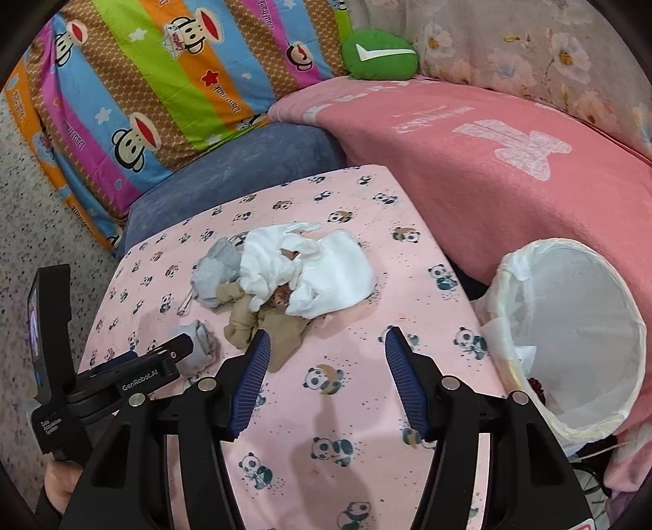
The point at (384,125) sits 46.8 centimetres from the camera.
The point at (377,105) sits 56.7 centimetres from the camera.
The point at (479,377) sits 17.7 centimetres from the camera.
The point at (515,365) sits 15.9 centimetres from the camera.
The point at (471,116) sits 43.8 centimetres from the camera.
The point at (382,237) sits 31.2 centimetres from the camera.
